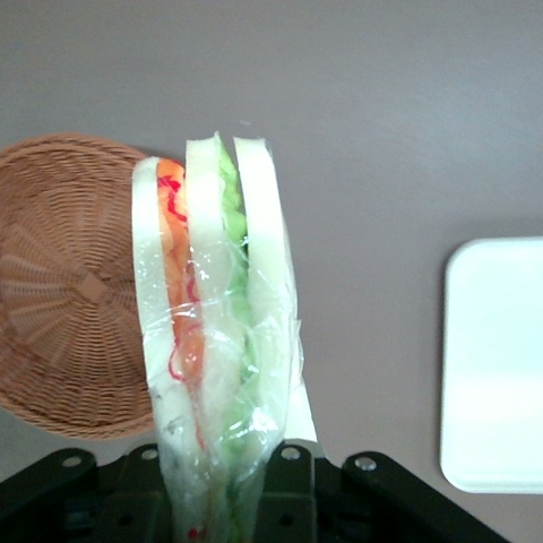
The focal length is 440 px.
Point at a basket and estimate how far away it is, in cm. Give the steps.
Pixel: (24, 283)
Endpoints: (35, 138), (43, 428)
Size in pixels = √((43 − 35)² + (428 − 138)²) = 290 px
True size ≈ 28.0 cm
Distance = focal length × true size ÷ size in pixels = 440 × 28.0 ÷ 290 = 42.5 cm
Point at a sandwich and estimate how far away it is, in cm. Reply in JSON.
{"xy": [213, 306], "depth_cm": 12.7}
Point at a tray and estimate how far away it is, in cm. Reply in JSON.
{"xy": [539, 362], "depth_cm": 43.5}
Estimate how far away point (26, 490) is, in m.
0.099
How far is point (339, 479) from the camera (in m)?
0.113
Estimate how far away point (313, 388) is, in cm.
46.4
